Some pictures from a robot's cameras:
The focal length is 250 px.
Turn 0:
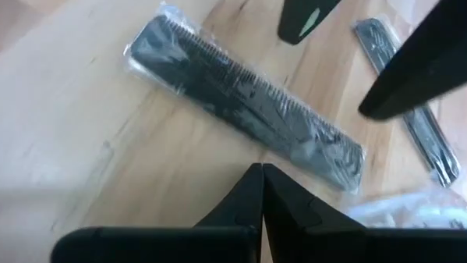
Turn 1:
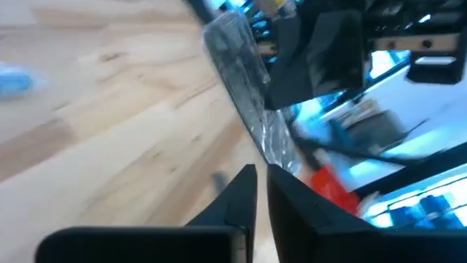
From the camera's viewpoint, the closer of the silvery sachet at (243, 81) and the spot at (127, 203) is the silvery sachet at (243, 81).
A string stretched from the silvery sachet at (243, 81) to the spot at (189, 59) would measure 364 millimeters.
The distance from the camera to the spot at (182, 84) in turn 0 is 99 millimeters.
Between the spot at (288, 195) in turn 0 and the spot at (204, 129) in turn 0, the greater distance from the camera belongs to the spot at (204, 129) in turn 0.
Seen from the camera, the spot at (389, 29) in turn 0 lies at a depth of 168 millimeters.
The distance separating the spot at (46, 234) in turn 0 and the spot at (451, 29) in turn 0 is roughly 119 millimeters.
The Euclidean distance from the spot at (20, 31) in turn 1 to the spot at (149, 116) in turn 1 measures 150 millimeters.
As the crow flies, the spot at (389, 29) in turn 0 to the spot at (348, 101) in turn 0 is 76 millimeters.
